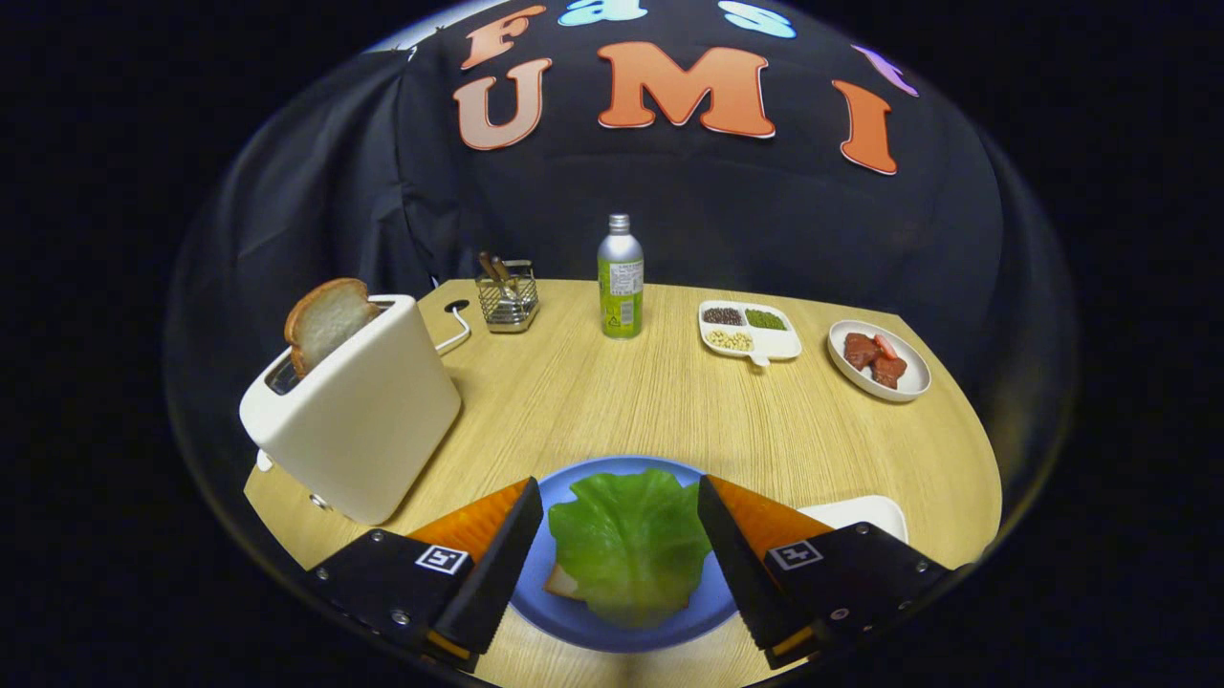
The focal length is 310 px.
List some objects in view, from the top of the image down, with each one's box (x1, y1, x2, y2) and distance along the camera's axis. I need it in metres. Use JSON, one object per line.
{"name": "green aluminum bottle", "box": [597, 214, 644, 339], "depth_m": 0.390}
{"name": "metal wire basket", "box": [475, 260, 539, 333], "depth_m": 0.472}
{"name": "white divided dish", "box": [697, 300, 802, 367], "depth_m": 0.425}
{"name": "red meat piece", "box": [844, 333, 882, 371], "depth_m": 0.388}
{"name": "bread slice", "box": [544, 564, 582, 601], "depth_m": 0.170}

